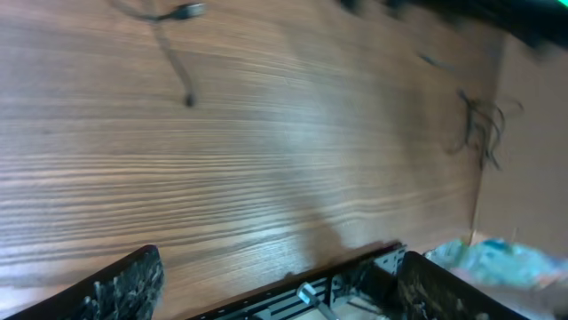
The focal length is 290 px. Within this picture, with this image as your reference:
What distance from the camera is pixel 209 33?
1.127ft

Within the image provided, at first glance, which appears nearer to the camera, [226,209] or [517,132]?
[226,209]

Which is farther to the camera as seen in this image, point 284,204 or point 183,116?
point 284,204

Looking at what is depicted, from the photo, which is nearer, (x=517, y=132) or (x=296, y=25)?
(x=296, y=25)

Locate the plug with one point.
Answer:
(185, 11)

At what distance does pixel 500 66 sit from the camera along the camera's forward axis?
2.635ft

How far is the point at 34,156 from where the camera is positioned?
0.894ft

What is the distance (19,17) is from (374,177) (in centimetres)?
54.4

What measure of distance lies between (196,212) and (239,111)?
0.469 ft

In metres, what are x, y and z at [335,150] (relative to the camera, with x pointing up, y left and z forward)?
(0.017, -0.087, 0.496)

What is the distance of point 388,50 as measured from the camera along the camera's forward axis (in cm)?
52.8

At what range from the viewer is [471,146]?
78.9 centimetres

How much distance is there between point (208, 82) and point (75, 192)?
0.187 metres

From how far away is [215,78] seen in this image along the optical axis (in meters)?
0.358

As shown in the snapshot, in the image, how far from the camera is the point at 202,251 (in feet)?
1.281

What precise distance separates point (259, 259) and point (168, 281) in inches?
5.34

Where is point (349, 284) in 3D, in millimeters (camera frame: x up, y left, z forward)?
(-231, -121, 538)

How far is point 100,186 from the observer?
0.308 meters
